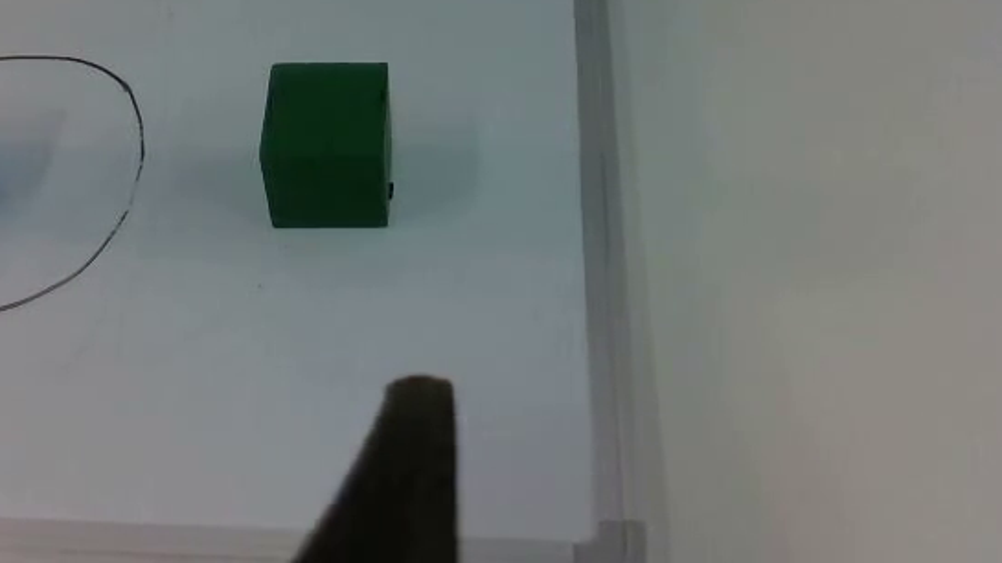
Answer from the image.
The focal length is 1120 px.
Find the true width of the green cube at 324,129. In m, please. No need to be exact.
About 0.05 m across.

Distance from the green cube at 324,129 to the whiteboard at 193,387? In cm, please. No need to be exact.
roughly 11 cm

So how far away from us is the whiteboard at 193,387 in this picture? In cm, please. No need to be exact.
It's 43 cm away.

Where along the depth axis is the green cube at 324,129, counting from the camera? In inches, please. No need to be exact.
17 in.

